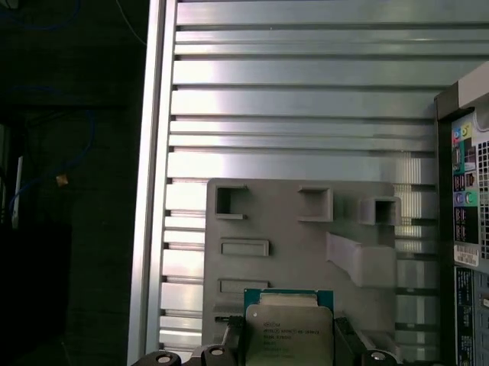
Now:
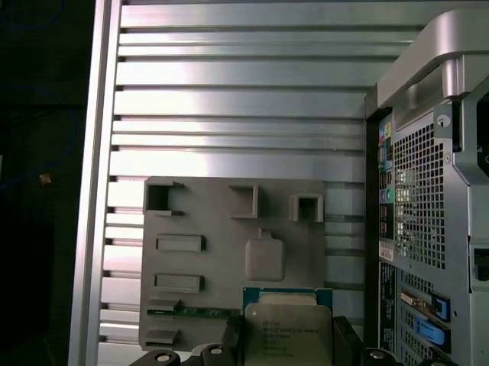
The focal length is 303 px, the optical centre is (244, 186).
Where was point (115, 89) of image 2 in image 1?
[172, 88]
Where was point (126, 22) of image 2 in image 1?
[182, 20]
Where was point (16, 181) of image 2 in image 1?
[33, 182]
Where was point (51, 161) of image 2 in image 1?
[68, 162]
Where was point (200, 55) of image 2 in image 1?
[260, 53]
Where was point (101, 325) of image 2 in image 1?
[160, 332]
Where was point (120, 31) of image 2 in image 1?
[176, 29]
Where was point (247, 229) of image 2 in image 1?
[316, 232]
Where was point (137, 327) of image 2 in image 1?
[198, 334]
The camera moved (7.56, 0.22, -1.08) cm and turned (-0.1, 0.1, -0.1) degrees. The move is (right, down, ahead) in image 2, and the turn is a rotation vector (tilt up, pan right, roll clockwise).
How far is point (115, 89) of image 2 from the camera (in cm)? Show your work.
In image 1: (172, 88)
Lens distortion: small
Corrected for the turn = (172, 88) rotated by (0.1, -0.1, 0.1) degrees = (172, 87)
Shift in x = 172 - 115 = 57 px
Pixels from centre = 172 - 244 = -72 px
Depth = (focal length * move right - pixels from centre * move ahead) / shift = (303 * 7.56 - (-72) * (-1.08)) / 57 = (2290.68 - 77.76) / 57 = 2212.92 / 57 = 38.8 cm
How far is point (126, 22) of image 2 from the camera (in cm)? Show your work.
In image 1: (182, 20)
Lens distortion: small
Corrected for the turn = (182, 20) rotated by (0.1, -0.1, 0.1) degrees = (182, 19)
Shift in x = 182 - 126 = 56 px
Pixels from centre = 182 - 244 = -62 px
Depth = (focal length * move right - pixels from centre * move ahead) / shift = (303 * 7.56 - (-62) * (-1.08)) / 56 = (2290.68 - 66.96) / 56 = 2223.72 / 56 = 39.7 cm
